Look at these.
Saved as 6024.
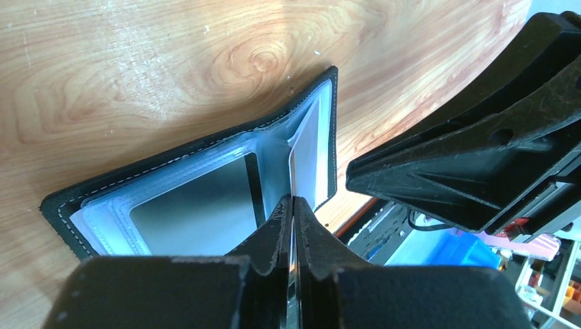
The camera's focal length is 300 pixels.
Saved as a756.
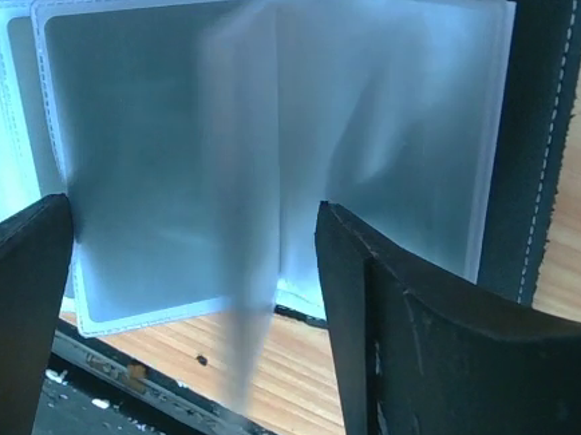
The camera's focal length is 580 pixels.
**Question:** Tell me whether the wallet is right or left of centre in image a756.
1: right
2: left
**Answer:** 2

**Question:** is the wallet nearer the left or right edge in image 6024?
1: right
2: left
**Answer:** 2

